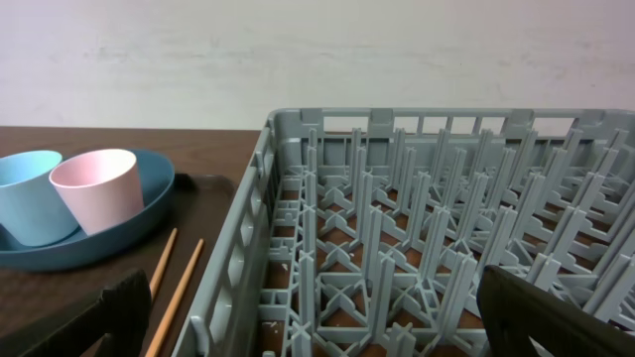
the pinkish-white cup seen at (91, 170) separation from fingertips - 34.2 cm
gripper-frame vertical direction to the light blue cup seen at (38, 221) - down
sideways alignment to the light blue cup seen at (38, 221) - 27.8 cm left
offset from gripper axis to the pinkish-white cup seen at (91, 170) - 23.8 cm left, then 6.3 cm down
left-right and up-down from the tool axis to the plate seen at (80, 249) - 21.5 cm left, then 11.0 cm down
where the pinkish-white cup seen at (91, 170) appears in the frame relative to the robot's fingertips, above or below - above
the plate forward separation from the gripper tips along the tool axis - 16.4 cm
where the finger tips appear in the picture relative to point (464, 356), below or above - above
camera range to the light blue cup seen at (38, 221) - 31.9 cm
